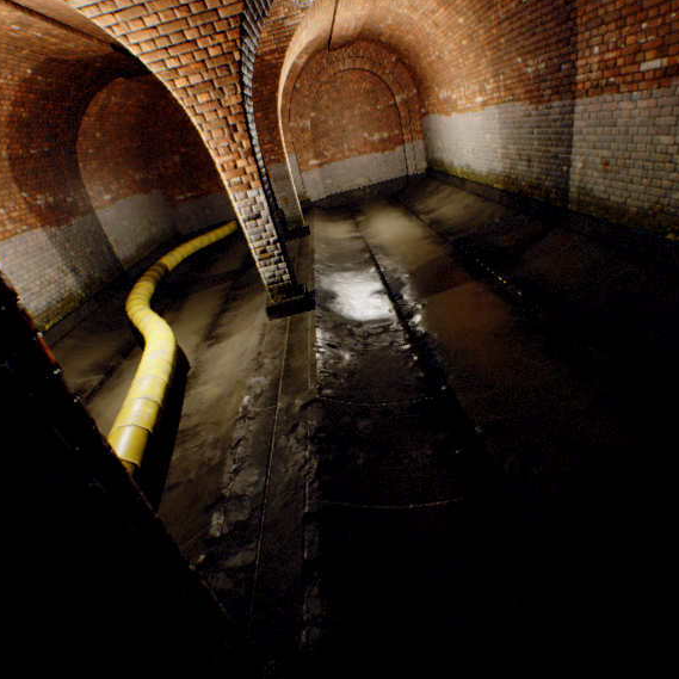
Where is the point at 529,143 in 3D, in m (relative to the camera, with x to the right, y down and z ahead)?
(3.47, -3.55, 6.97)

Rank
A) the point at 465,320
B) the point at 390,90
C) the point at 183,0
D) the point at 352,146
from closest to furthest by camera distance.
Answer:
the point at 183,0, the point at 465,320, the point at 390,90, the point at 352,146

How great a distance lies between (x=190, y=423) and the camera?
457 centimetres

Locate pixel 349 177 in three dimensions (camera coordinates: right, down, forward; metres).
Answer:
(0.38, -6.06, 14.50)

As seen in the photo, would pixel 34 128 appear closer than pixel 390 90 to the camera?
Yes

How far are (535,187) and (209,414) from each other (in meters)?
6.89

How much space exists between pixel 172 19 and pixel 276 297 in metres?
3.22

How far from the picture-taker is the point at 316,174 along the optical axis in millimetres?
14138

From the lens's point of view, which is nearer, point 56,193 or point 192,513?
point 192,513

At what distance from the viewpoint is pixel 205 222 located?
15.3 m

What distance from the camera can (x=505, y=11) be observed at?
6.25 m

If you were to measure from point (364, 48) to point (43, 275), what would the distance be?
11.3 metres

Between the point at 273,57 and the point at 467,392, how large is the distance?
789cm

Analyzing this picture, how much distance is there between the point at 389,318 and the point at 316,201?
32.7ft

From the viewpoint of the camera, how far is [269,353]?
4913mm

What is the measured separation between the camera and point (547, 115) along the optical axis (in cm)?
622

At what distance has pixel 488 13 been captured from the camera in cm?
669

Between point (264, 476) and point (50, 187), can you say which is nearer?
point (264, 476)

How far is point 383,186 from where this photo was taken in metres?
14.6

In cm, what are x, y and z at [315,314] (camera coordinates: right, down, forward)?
(-34, -36, 564)

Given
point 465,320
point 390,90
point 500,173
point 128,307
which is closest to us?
point 465,320

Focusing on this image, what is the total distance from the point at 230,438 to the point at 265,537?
125 cm

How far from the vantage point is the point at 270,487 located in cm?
296
